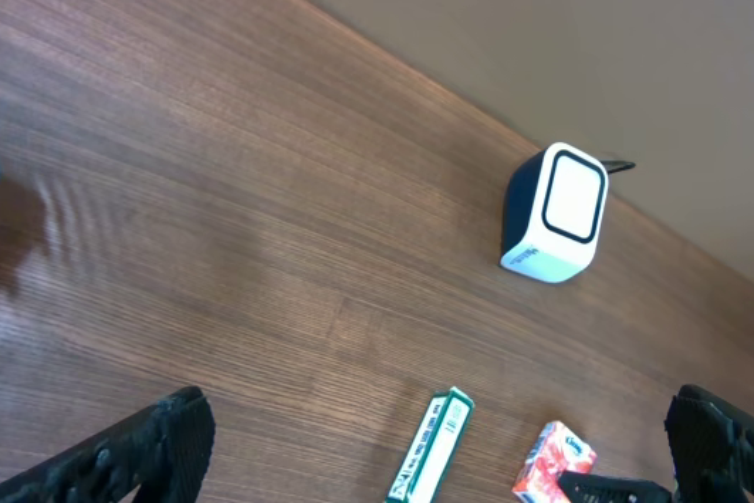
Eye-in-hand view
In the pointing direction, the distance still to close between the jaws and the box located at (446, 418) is 7.6 inches.
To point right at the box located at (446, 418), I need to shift 0.1 inches to the right and 8.1 inches down.
